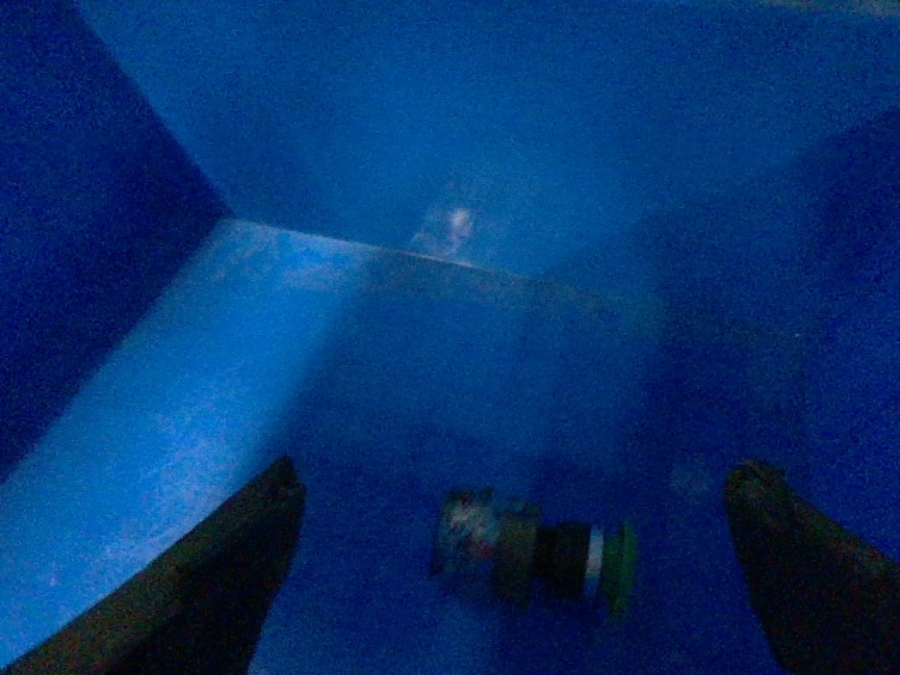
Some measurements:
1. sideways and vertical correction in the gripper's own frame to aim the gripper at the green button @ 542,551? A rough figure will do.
Right by 2 cm, down by 12 cm.
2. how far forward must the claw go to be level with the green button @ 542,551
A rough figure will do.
8 cm.
